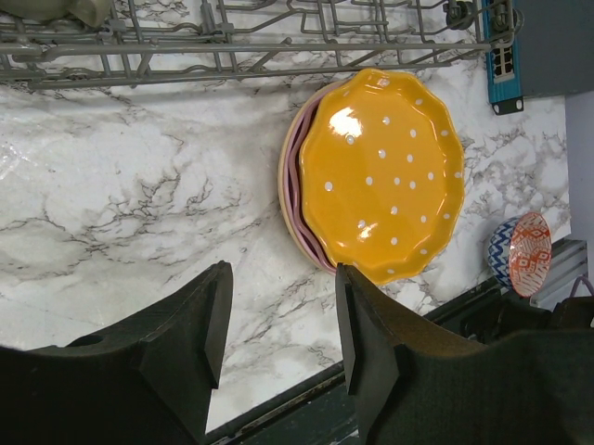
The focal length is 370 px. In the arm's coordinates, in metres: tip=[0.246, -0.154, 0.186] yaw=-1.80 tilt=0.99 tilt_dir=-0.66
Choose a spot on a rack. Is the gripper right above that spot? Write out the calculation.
Rack: pixel (238, 39)
Spot straight below the gripper: (175, 248)
Error right in the image ≈ 0.050 m
Error up in the image ≈ 0.179 m
Image right, in the arm's axes = (cos(yaw), sin(yaw)) = (cos(-1.80), sin(-1.80)) = (-0.227, -0.974)
Image up, in the arm's axes = (-sin(yaw), cos(yaw)) = (0.974, -0.227)
Move = error right * image right + error up * image up = 0.050 * (-0.227, -0.974) + 0.179 * (0.974, -0.227) = (0.163, -0.089) m
Goal = tip + move = (0.246, -0.154) + (0.163, -0.089) = (0.409, -0.243) m
Length of the move = sqrt(0.163^2 + (-0.089)^2) = 0.186 m
Lined up (within 0.02 m)? 0.186 >= 0.02, so no
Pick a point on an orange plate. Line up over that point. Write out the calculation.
Orange plate: pixel (382, 155)
Spot straight below the gripper: (175, 248)
Error right in the image ≈ 0.179 m
Error up in the image ≈ 0.086 m
Image right, in the arm's axes = (cos(yaw), sin(yaw)) = (cos(-1.80), sin(-1.80)) = (-0.227, -0.974)
Image up, in the arm's axes = (-sin(yaw), cos(yaw)) = (0.974, -0.227)
Move = error right * image right + error up * image up = 0.179 * (-0.227, -0.974) + 0.086 * (0.974, -0.227) = (0.043, -0.194) m
Goal = tip + move = (0.246, -0.154) + (0.043, -0.194) = (0.289, -0.348) m
Length of the move = sqrt(0.043^2 + (-0.194)^2) = 0.199 m
Already lined up (within 0.02 m)? 0.199 >= 0.02, so no
